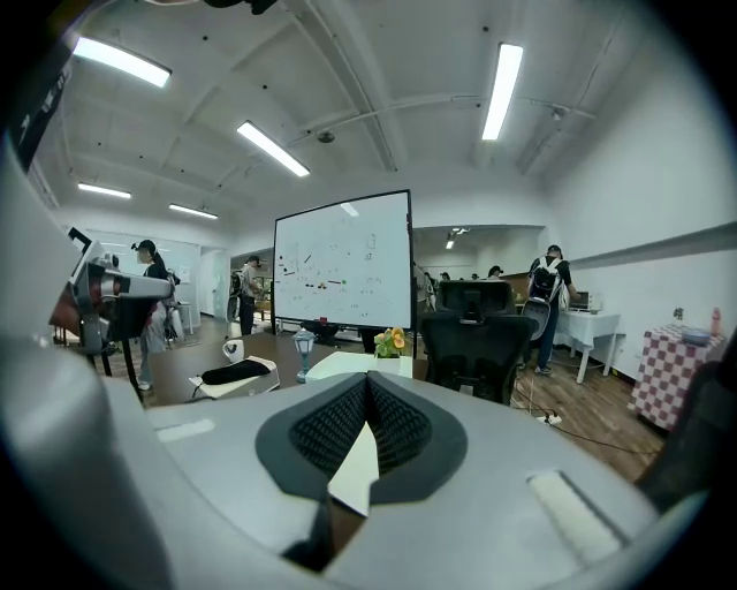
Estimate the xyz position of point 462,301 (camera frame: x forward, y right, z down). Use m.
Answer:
(0.655, 0.381, 0.048)

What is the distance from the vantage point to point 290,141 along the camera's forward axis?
2289 mm

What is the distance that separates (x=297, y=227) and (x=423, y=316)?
1183 mm

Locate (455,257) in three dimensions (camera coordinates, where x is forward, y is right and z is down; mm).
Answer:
(4198, 2251, -827)

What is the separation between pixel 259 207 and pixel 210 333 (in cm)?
369.4

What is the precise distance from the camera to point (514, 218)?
2.313 meters

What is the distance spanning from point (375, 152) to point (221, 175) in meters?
3.516

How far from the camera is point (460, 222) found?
2.649m

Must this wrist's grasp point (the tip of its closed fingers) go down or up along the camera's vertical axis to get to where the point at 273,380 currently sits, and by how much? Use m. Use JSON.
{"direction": "down", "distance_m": 0.247}

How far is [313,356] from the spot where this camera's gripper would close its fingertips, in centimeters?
80.8

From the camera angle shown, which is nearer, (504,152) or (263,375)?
(263,375)

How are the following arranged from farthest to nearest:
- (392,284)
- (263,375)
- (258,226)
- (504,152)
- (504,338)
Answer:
(258,226) > (504,152) > (392,284) > (504,338) > (263,375)

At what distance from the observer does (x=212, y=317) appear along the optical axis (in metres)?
5.017

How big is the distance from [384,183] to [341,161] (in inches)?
37.81

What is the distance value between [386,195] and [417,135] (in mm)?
2218

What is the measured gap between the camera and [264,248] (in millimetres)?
4166

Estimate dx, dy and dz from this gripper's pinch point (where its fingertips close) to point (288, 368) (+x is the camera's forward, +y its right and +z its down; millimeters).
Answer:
(550, -329, 278)

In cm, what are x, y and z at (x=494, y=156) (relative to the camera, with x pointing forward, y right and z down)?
(219.4, 220.5, -233.4)

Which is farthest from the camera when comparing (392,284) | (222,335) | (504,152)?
(222,335)

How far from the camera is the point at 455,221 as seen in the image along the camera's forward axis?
2675 millimetres

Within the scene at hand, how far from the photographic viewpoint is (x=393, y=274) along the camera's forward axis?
3.495ft

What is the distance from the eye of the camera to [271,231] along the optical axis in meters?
4.067

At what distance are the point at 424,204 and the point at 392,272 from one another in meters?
2.408

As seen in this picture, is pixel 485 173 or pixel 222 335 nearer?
pixel 485 173

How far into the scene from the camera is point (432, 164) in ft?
8.979

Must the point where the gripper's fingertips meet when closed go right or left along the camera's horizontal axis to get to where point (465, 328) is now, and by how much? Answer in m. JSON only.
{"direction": "right", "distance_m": 0.435}

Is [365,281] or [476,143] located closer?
[365,281]
